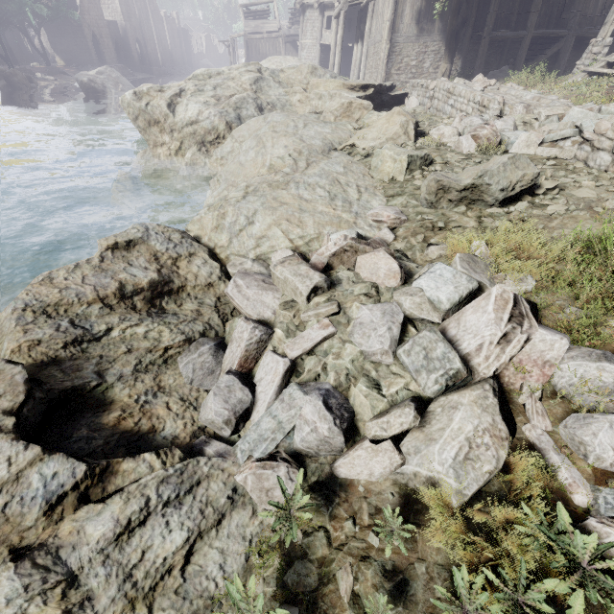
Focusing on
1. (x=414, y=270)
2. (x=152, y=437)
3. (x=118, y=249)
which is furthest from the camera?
(x=118, y=249)

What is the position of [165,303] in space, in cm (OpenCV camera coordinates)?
(-161, -4, 350)

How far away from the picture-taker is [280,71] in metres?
12.9

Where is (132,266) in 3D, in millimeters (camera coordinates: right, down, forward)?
(-2021, -473, 3562)

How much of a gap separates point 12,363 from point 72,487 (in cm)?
107

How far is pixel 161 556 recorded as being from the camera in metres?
1.88

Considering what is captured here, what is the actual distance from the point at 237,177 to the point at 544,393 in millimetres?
6599

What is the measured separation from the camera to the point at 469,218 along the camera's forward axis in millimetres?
3787

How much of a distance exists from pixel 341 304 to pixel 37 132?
87.5 ft

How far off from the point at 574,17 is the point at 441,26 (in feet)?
22.3

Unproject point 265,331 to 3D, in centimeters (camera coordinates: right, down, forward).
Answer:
(-39, 23, 285)

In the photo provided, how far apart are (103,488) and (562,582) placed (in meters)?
2.62

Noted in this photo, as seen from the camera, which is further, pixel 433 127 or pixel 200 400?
pixel 433 127

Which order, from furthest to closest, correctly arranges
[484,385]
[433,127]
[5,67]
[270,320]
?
1. [5,67]
2. [433,127]
3. [270,320]
4. [484,385]

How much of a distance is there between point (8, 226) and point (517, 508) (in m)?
12.8

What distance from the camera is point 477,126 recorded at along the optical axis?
549 centimetres

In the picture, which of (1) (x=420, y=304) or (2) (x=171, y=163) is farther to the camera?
(2) (x=171, y=163)

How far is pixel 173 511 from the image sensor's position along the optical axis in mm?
1996

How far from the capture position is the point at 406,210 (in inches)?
169

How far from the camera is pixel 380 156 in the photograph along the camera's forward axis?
5160 millimetres

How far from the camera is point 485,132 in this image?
531 cm

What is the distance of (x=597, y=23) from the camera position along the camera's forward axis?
1869 centimetres

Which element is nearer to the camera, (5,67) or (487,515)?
(487,515)
